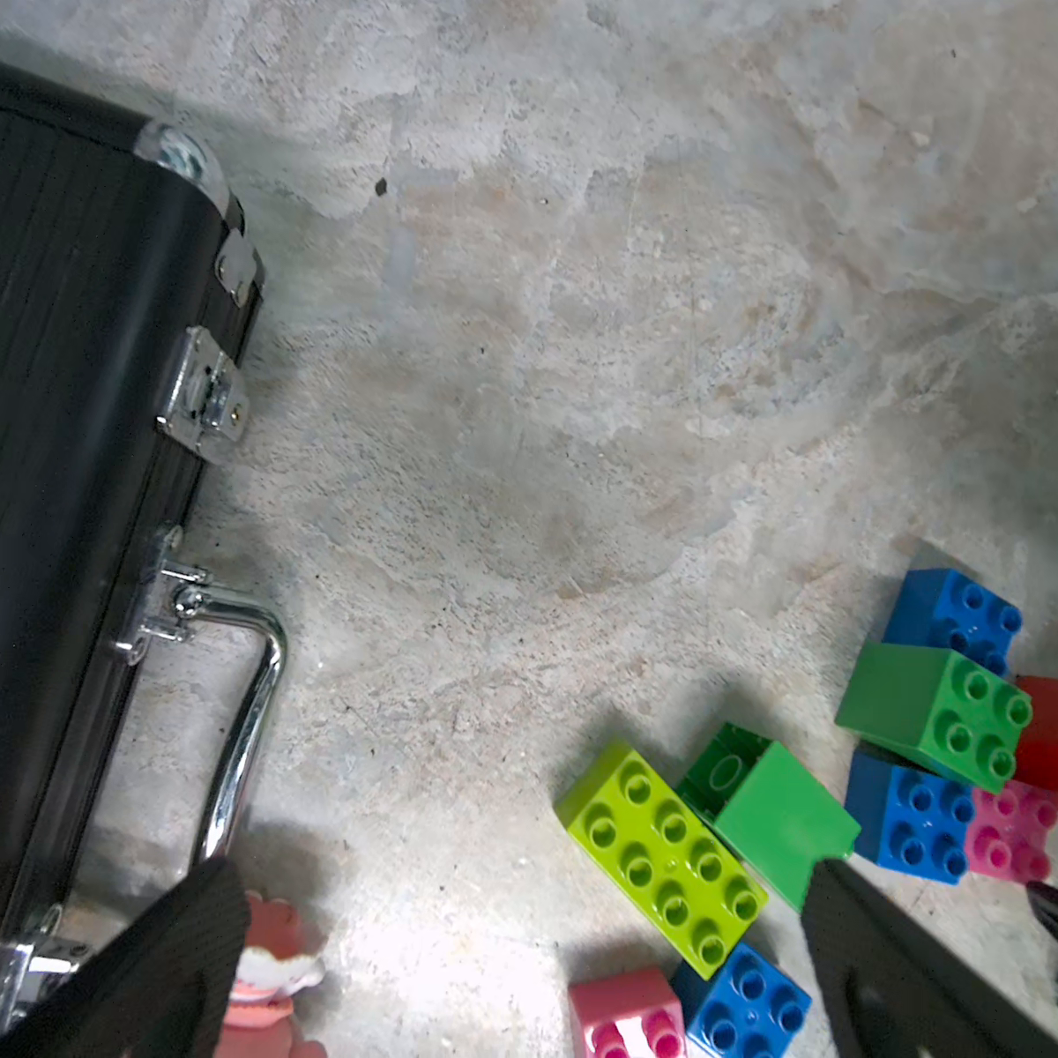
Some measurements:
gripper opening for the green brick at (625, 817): 1.2 in
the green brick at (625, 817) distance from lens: 7.2 in
